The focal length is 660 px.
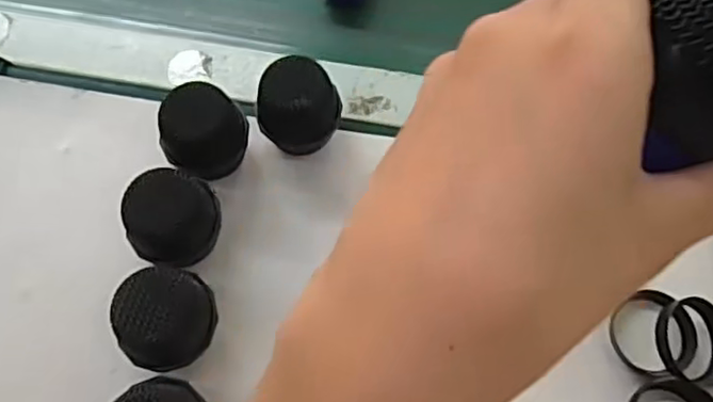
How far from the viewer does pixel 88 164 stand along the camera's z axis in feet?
1.31

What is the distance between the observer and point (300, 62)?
35.5 cm

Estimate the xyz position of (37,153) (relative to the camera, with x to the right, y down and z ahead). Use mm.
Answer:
(-191, -30, 396)

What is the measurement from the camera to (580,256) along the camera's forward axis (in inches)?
5.62

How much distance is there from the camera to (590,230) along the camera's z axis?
0.14 m

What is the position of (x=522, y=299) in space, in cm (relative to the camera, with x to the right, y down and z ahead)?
(3.4, 1.9, 13.9)

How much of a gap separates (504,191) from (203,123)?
251 millimetres

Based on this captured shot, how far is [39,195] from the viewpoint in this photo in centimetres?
38.9

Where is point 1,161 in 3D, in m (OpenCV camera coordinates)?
(-0.212, -0.025, 0.396)

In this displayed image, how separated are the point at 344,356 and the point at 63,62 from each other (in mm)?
351

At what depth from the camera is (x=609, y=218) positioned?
14.6 centimetres

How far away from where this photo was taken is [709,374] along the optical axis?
1.169 ft

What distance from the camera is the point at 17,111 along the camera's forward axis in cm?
40.3

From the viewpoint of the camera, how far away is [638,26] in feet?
0.48

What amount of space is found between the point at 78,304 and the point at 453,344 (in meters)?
0.29

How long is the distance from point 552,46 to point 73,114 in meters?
0.34
